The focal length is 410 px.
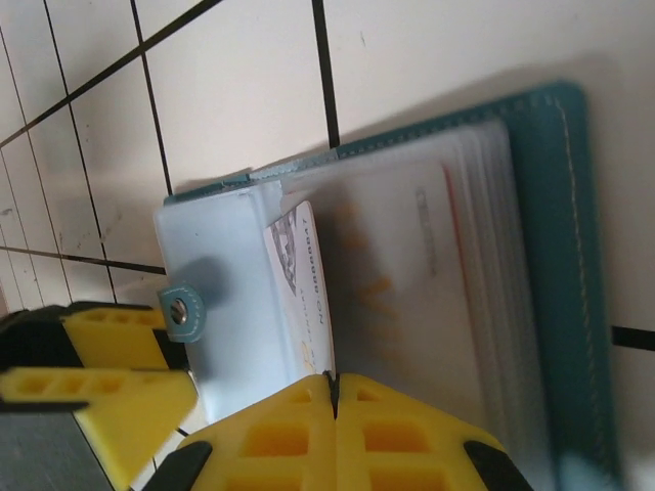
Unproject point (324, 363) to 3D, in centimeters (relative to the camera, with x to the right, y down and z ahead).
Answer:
(-0.1, 2.9, 10.1)

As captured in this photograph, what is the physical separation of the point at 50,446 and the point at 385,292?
0.12 meters

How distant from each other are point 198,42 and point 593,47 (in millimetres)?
126

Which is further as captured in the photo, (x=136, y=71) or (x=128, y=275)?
(x=128, y=275)

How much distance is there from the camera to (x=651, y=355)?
0.249ft

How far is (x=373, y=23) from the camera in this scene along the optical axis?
0.322 feet

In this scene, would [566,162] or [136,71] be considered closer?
[566,162]

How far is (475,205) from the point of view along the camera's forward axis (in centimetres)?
8.6

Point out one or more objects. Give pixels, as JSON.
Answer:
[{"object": "clear pocket pages", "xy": [409, 265]}]

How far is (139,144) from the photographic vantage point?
191 millimetres

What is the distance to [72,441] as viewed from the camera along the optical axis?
130 millimetres

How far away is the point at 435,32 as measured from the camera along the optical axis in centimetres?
8.9

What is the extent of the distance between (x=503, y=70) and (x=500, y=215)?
0.03m

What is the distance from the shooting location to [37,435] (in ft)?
0.42

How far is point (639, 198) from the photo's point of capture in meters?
0.07

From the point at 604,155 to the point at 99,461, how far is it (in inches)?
6.53

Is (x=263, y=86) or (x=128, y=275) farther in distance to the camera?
(x=128, y=275)

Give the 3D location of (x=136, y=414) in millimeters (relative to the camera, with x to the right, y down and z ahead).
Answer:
(-67, 58, 141)
